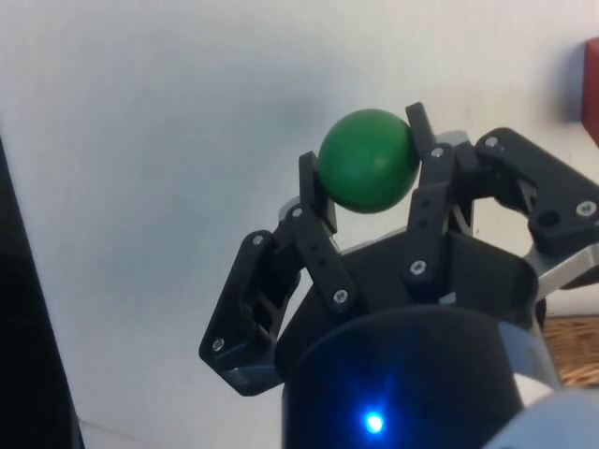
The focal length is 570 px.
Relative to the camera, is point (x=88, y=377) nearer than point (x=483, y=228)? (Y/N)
N

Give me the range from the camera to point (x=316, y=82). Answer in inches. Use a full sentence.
The camera depth at point (x=316, y=82) is 12.0 inches.

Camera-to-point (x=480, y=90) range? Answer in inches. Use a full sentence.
The picture puts point (x=480, y=90) at a depth of 12.0 inches.

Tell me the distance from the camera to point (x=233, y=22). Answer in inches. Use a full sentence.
Point (x=233, y=22) lies at roughly 11.4 inches from the camera.

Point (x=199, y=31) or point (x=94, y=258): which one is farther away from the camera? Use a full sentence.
In terms of distance to the camera, between point (x=199, y=31) and point (x=94, y=258) the larger belongs to point (x=94, y=258).

